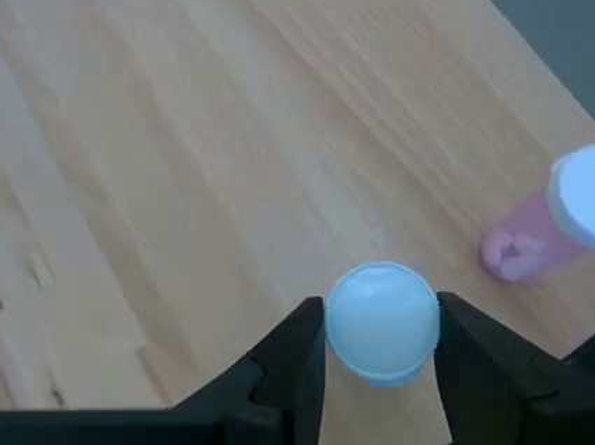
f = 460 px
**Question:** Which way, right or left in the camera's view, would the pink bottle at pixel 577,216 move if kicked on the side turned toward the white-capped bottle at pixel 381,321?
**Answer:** right

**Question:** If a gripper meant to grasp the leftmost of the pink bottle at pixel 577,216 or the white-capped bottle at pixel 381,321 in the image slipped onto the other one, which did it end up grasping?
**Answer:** the pink bottle

